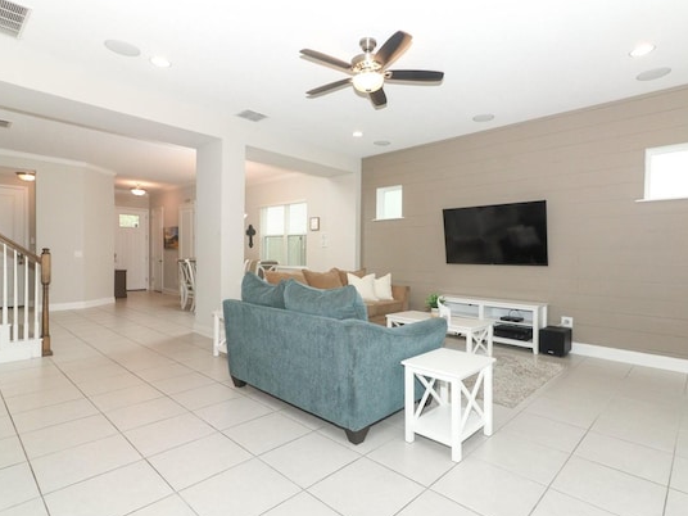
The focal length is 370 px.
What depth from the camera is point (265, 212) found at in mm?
8956

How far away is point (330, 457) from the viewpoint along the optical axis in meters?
2.19

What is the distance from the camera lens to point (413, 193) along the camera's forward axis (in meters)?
6.15

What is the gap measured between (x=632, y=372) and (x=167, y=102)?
19.7ft

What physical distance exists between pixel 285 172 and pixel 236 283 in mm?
3672

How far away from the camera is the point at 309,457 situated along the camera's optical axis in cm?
219

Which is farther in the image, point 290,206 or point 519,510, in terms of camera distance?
point 290,206

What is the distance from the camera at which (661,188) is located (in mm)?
3904

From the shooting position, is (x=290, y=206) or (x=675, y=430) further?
(x=290, y=206)

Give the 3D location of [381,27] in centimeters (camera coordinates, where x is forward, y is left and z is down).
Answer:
(297, -31, -186)

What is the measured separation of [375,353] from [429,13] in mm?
2536

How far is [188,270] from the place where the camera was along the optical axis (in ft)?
25.2

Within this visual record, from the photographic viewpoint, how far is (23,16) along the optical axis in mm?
3053

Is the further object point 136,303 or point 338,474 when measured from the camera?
point 136,303

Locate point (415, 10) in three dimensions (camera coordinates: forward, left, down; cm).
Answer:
(273, -54, -184)

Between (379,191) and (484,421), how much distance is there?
4.96 metres

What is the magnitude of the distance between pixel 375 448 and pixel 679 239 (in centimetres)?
389

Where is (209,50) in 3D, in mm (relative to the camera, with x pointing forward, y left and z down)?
(3414, 1208, -1878)

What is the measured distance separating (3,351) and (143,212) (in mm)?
7920

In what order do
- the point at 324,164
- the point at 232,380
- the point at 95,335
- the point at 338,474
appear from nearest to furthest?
the point at 338,474 < the point at 232,380 < the point at 95,335 < the point at 324,164

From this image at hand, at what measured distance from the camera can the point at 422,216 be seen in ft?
19.8

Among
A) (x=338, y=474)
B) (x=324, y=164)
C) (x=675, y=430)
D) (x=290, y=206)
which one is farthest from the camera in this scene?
(x=290, y=206)

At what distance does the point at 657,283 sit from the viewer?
3.82 metres
